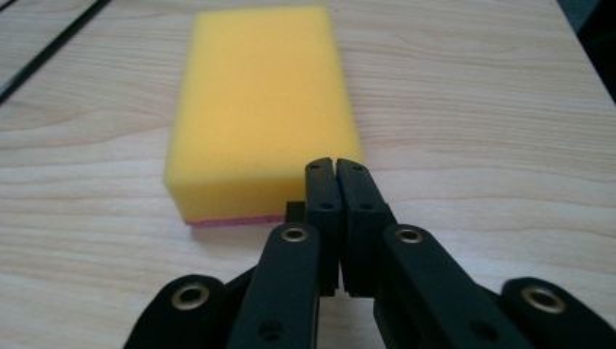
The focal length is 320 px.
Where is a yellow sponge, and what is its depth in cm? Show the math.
Location: (263, 119)
Edge pixels: (174, 121), (350, 107)
Apparent span = sqrt((350 - 174)**2 + (121 - 107)**2) = 177 px
True span ~ 6.1 cm
Distance = focal length * true span / apparent span = 320 * 6.1 / 177 = 11.0 cm
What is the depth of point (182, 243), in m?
0.123
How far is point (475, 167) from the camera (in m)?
0.144
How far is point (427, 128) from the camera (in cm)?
15.8
